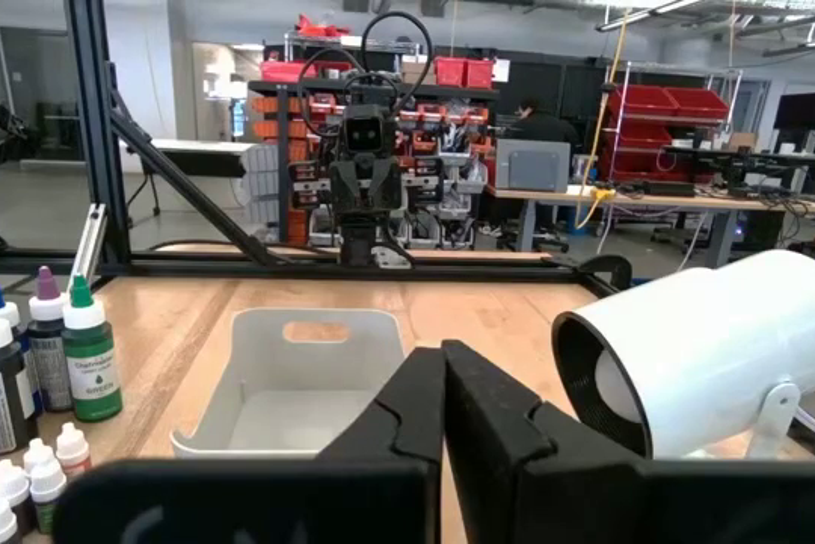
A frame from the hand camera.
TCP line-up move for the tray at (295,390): left: 10.1 cm, down: 20.1 cm
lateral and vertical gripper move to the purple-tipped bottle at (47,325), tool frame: left: 28.3 cm, down: 11.6 cm
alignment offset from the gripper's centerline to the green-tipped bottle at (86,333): left: 24.5 cm, down: 11.7 cm
